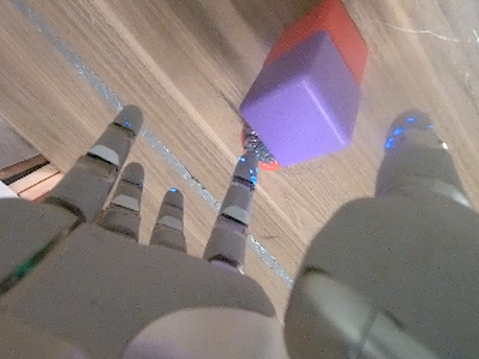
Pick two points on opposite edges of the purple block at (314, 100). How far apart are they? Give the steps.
Real span ≈ 5.0 cm
Opposite edges: (261, 136), (351, 76)
Span in pixels = √((351 - 261)² + (136 - 76)²) = 108 px
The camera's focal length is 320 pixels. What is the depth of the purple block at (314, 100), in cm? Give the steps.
Depth = focal length · real span / span in pixels = 320 · 5.0 / 108 = 14.8 cm
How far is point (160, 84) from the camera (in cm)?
29.0
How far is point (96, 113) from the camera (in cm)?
36.7
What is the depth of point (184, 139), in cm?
32.8
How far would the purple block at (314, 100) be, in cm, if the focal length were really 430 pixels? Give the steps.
Depth = focal length · real span / span in pixels = 430 · 5.0 / 108 = 19.9 cm
